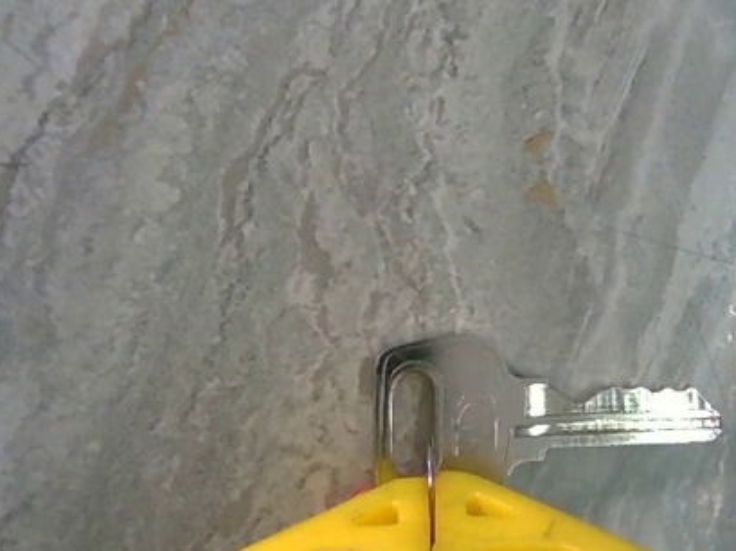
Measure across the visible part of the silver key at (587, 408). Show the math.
Real size: about 5.2 cm
Edge pixels: (376, 408), (711, 408)
Size in the image = 711 - 376 = 335 px
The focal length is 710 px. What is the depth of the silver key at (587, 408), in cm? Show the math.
Distance from the camera = focal length * real size / size in the image = 710 * 5.2 / 335 = 11.0 cm
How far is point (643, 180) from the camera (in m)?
0.107
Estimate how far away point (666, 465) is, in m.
0.107
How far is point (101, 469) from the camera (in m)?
0.100
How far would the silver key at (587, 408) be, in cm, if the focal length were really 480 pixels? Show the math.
Distance from the camera = focal length * real size / size in the image = 480 * 5.2 / 335 = 7.5 cm
